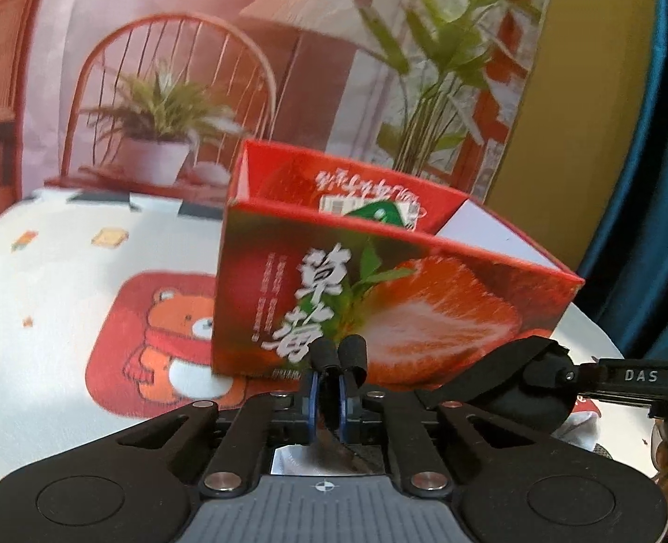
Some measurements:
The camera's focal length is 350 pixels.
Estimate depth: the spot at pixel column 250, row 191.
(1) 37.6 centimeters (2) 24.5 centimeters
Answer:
1
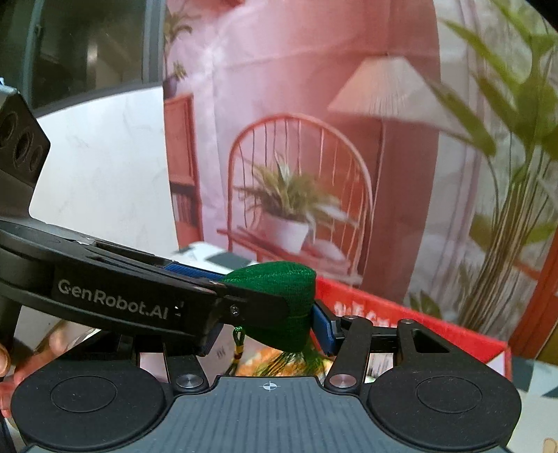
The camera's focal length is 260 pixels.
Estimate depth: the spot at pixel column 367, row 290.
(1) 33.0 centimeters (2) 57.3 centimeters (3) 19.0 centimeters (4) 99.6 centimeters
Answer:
2
